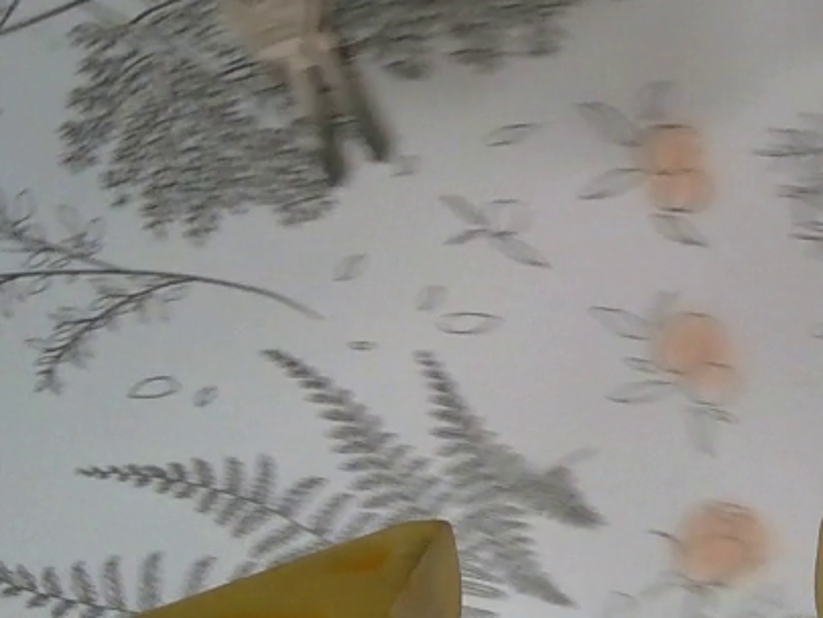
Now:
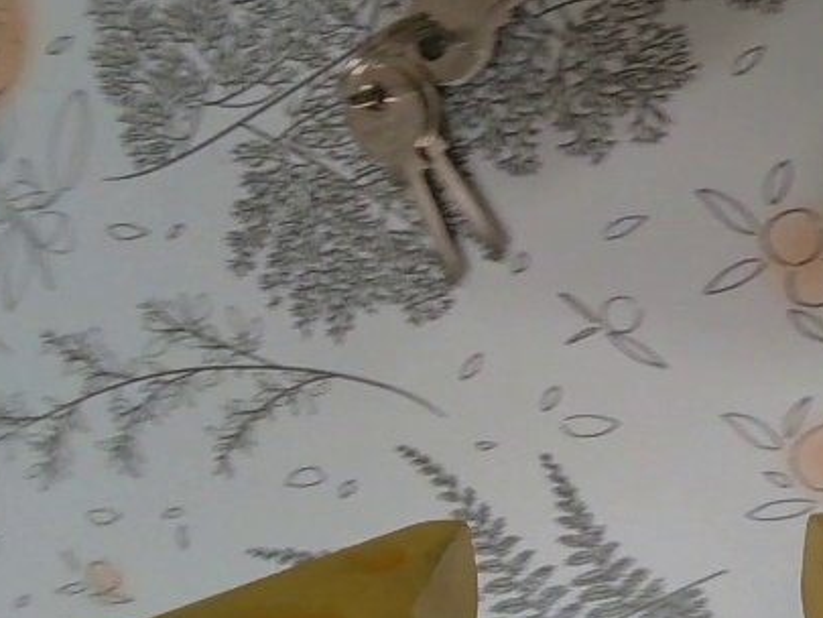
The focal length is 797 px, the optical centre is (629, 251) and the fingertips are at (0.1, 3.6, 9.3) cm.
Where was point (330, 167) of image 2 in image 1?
[194, 58]
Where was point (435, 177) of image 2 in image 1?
[323, 75]
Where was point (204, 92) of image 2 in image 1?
out of view
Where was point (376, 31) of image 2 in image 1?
out of view
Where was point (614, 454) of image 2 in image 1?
[493, 349]
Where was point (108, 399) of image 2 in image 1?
out of view
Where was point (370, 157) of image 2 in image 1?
[245, 50]
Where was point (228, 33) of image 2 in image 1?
out of view
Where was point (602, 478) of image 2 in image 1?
[480, 372]
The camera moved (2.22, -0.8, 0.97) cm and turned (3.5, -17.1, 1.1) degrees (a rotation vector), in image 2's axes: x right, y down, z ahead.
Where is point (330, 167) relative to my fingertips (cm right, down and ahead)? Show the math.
In image 1: (194, 58)
Lens distortion: small
Corrected for the turn = (194, 58) rotated by (-3.5, 17.1, -1.1) degrees = (467, 132)
Shift in x = 467 − 330 = 137 px
Pixels from centre = 467 − 629 = -162 px
Depth = (focal length × move right − pixels from centre × move ahead) / shift = (797 × 2.22 − (-162) × 0.97) / 137 = (1769.34 − (-157.14)) / 137 = 1926.48 / 137 = 14.1 cm
Right of the camera = (x − centre x) × depth / focal length = (330 − 629) × 14.1 / 797 = -5.3 cm
Down from the camera = (y − centre y) × depth / focal length = (167 − 251) × 14.1 / 797 = -1.5 cm
Offset = (right, down, depth) − fingertips = (-5.3, -1.5, 14.1) − (0.1, 3.6, 9.3) = (-5.4, -5.1, 4.8) cm
Would the fingertips close on that exact spot? no
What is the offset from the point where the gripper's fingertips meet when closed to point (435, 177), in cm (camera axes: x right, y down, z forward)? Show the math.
In image 1: (323, 75)
Lens distortion: small
Corrected for the turn = (323, 75) rotated by (-3.5, 17.1, -1.1) degrees = (574, 139)
Shift in x = 574 − 435 = 139 px
Pixels from centre = 574 − 629 = -55 px
Depth = (focal length × move right − pixels from centre × move ahead) / shift = (797 × 2.22 − (-55) × 0.97) / 139 = (1769.34 − (-53.35)) / 139 = 1822.69 / 139 = 13.1 cm
Right of the camera = (x − centre x) × depth / focal length = (435 − 629) × 13.1 / 797 = -3.2 cm
Down from the camera = (y − centre y) × depth / focal length = (177 − 251) × 13.1 / 797 = -1.2 cm
Offset = (right, down, depth) − fingertips = (-3.2, -1.2, 13.1) − (0.1, 3.6, 9.3) = (-3.3, -4.8, 3.8) cm
Would the fingertips close on that exact spot? no
